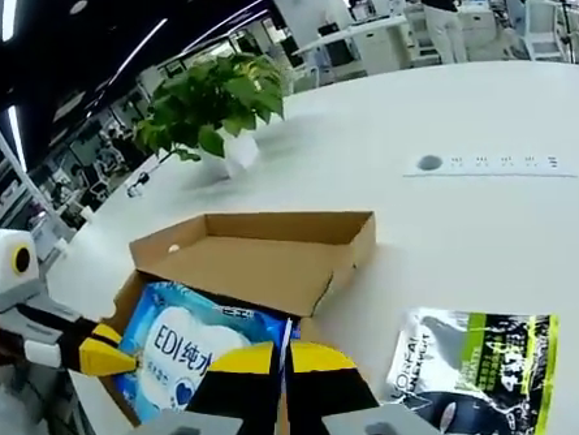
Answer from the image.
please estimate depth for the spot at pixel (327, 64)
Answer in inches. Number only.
164.5
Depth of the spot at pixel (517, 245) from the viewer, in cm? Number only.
22.1
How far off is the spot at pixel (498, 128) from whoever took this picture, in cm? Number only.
36.4
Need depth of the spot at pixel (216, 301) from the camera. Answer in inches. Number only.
9.6
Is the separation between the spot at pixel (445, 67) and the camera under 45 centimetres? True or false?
False.
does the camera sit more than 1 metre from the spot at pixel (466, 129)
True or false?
False.
